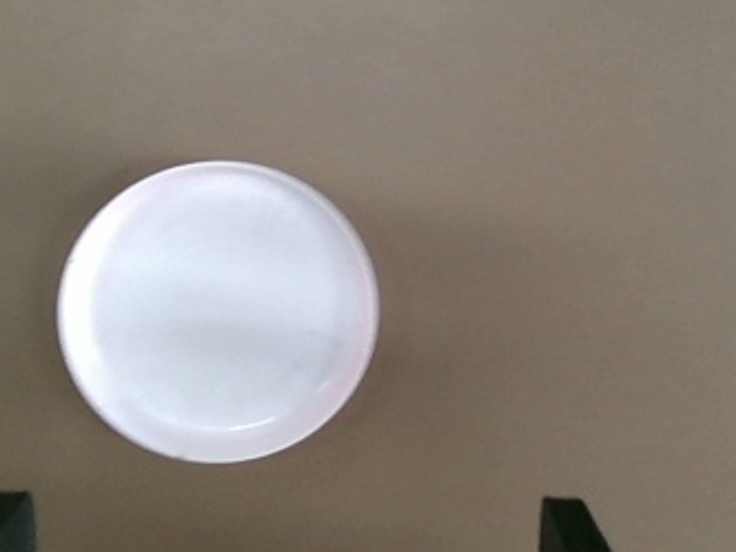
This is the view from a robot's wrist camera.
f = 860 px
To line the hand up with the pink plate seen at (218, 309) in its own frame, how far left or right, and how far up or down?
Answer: left 68 millimetres / down 45 millimetres
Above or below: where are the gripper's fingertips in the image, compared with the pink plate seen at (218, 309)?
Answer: below
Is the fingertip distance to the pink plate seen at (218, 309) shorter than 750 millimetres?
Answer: yes
